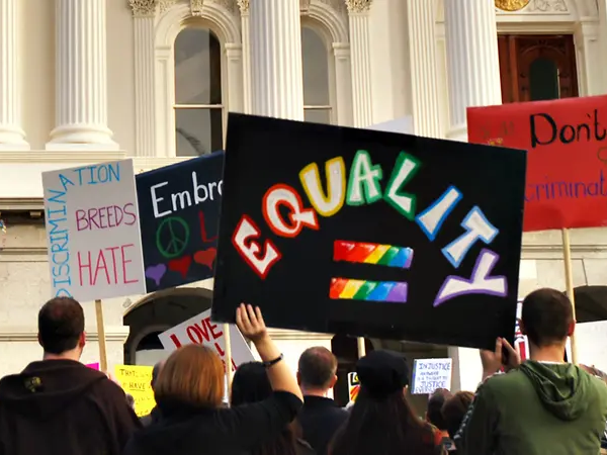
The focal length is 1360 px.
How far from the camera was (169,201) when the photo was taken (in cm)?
1096

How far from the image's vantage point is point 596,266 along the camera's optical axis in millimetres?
21493

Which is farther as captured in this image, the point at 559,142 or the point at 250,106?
the point at 250,106

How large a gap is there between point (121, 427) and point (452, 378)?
15.3m

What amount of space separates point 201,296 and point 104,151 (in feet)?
13.4

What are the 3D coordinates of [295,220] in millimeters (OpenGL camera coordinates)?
(-33, 28, -5856)

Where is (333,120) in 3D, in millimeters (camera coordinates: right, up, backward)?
(519, 1855, -23702)

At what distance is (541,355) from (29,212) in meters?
16.0

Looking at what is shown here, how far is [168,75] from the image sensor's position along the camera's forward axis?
23.5m

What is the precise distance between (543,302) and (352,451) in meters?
1.10

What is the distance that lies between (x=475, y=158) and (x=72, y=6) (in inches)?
629

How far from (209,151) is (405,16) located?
4.16 meters

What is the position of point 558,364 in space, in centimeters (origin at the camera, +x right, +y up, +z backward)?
(97, -52, -519)

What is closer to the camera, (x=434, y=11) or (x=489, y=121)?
(x=489, y=121)

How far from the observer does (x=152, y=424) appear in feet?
16.6

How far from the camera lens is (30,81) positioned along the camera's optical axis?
21741mm

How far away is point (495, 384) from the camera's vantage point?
513 centimetres

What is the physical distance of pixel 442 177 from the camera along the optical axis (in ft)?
20.1

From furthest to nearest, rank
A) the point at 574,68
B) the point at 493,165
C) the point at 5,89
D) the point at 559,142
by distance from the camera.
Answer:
the point at 574,68 → the point at 5,89 → the point at 559,142 → the point at 493,165

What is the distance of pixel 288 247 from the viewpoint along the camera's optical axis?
19.1 ft

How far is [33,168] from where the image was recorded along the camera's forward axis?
2069cm

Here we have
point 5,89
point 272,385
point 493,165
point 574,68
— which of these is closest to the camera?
point 272,385

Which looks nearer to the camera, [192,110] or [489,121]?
[489,121]
